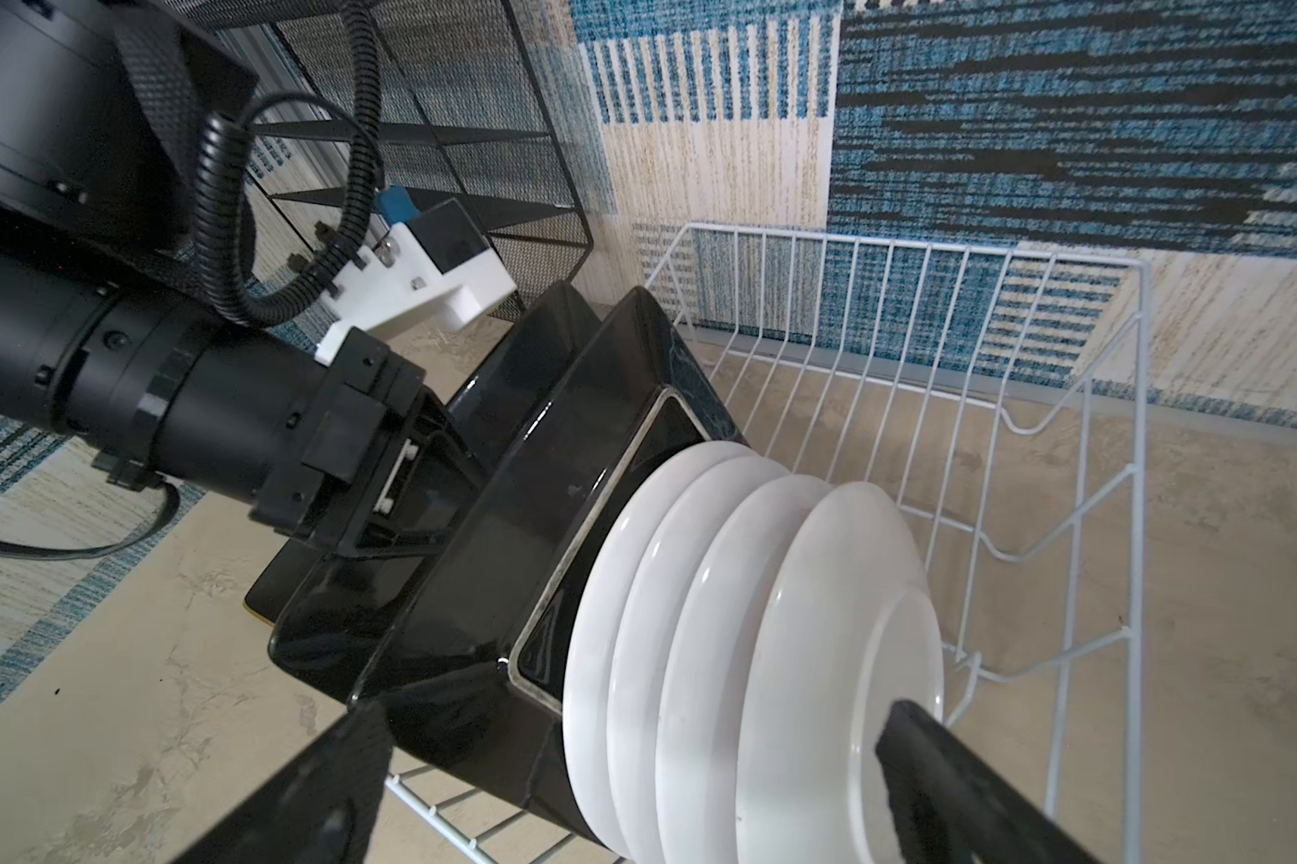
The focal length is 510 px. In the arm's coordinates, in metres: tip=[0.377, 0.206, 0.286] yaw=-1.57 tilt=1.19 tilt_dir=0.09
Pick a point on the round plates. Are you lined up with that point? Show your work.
Round plates: pixel (704, 627)
Going straight down, the gripper lands at: (703, 823)
Offset right in the picture ~ 0.009 m
Offset up in the picture ~ 0.054 m
Picture right, in the arm's axes = (cos(yaw), sin(yaw)) = (cos(-1.57), sin(-1.57)) = (0.001, -1.000)
Picture up, in the arm's axes = (-sin(yaw), cos(yaw)) = (1.000, 0.001)
Move = offset right * picture right + offset up * picture up = 0.009 * (0.001, -1.000) + 0.054 * (1.000, 0.001) = (0.054, -0.009) m
Goal = tip + move = (0.377, 0.206) + (0.054, -0.009) = (0.431, 0.197) m
Distance to move = sqrt(0.054**2 + (-0.009)**2) = 0.055 m
Lined up (within 0.02 m)? 0.055 >= 0.02, so no
